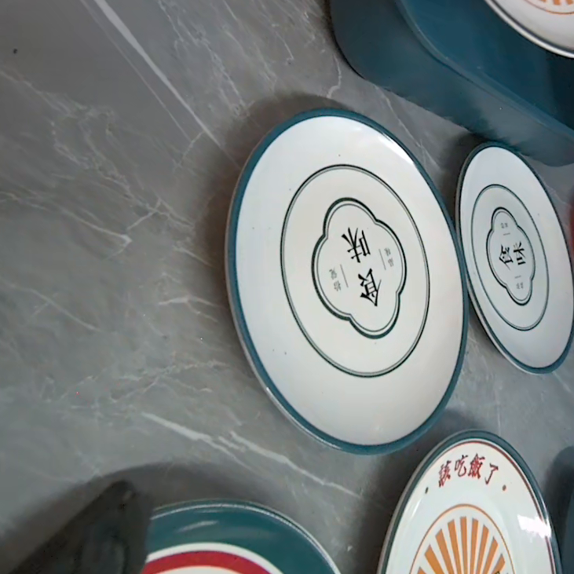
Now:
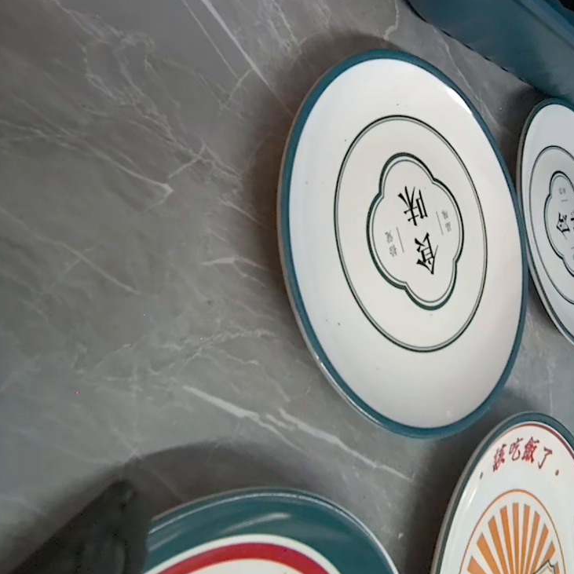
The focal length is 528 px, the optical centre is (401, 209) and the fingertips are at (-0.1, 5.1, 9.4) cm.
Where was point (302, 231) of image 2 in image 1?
[249, 271]
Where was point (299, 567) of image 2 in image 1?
[248, 573]
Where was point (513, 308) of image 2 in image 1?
[454, 334]
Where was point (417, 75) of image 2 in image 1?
[358, 129]
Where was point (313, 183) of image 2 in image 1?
[260, 228]
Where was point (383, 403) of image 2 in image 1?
[328, 424]
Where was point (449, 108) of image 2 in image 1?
[389, 157]
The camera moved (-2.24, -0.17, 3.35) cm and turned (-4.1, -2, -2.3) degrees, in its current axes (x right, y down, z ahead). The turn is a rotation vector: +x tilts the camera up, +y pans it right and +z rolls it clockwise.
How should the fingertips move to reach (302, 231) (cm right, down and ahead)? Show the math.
In image 1: (249, 271)
Lens distortion: small
Without the rotation = (249, 271) rotated by (4.1, 2, 2.3) degrees = (268, 227)
Disparity in x = 268 - 302 = -34 px
Pixels from centre = 268 - 401 = -133 px
Depth = (focal length * move right - pixels from centre * move ahead) / disparity = (528 * (-2.24) - (-133) * 3.35) / (-34) = (-1182.72 - (-445.55)) / (-34) = -737.17 / (-34) = 21.7 cm
Right of the camera = (x - centre x) * depth / focal length = (302 - 401) * 21.7 / 528 = -4.1 cm
Down from the camera = (y - centre y) * depth / focal length = (231 - 209) * 21.7 / 528 = 0.9 cm
From the fingertips = (right, down, depth) - fingertips = (-4.1, 0.9, 21.7) - (-0.1, 5.1, 9.4) = (-4.0, -4.2, 12.3) cm
Between the fingers? no
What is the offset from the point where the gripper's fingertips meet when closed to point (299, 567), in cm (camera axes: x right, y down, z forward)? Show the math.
In image 1: (248, 573)
Lens distortion: small
Without the rotation = (248, 573) rotated by (4.1, 2, 2.3) degrees = (261, 511)
Disparity in y = 511 - 567 = -56 px
Pixels from centre = 511 - 209 = 302 px
Depth = (focal length * move down - pixels from centre * move ahead) / disparity = (528 * (-0.17) - 302 * 3.35) / (-56) = (-89.76 - 1011.7) / (-56) = -1101.46 / (-56) = 19.7 cm
Right of the camera ≈ -3.8 cm
Down from the camera ≈ 12.5 cm
From the fingertips = (right, down, depth) - fingertips = (-3.8, 12.5, 19.7) - (-0.1, 5.1, 9.4) = (-3.7, 7.4, 10.3) cm
Between the fingers? no
